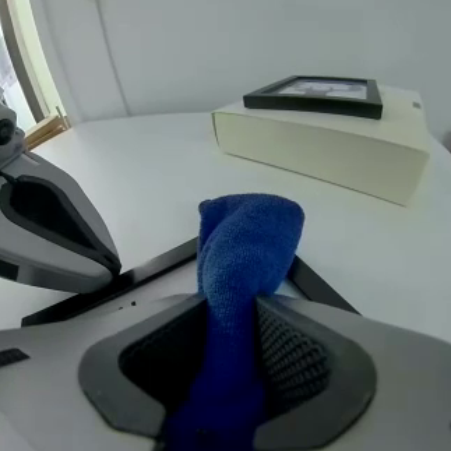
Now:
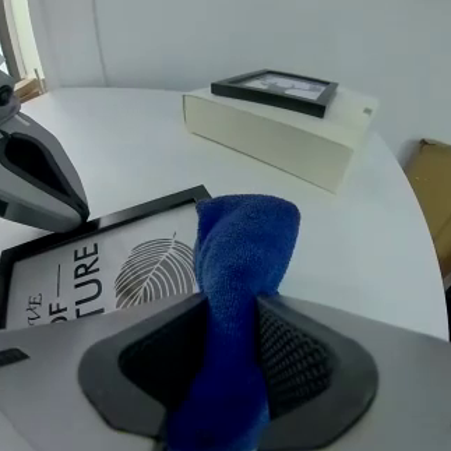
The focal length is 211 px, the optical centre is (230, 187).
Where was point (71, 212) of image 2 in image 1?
[98, 269]
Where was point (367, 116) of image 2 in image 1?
[419, 111]
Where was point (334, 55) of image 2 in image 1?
[360, 51]
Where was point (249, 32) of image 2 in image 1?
[267, 41]
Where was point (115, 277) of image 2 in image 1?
hidden
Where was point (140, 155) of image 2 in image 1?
[172, 185]
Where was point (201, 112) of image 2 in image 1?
[235, 129]
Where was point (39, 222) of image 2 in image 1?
[61, 285]
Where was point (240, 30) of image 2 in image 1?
[258, 39]
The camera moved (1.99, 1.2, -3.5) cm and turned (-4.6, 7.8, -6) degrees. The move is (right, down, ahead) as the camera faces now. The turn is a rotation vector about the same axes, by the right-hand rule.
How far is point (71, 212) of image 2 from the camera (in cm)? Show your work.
Same point in image 1: (98, 269)
Lens distortion: too large to triangulate
Estimated depth ≈ 14.1 cm
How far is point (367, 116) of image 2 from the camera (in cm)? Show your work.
Same point in image 1: (419, 111)
Lens distortion: too large to triangulate
Estimated depth ≈ 25.7 cm
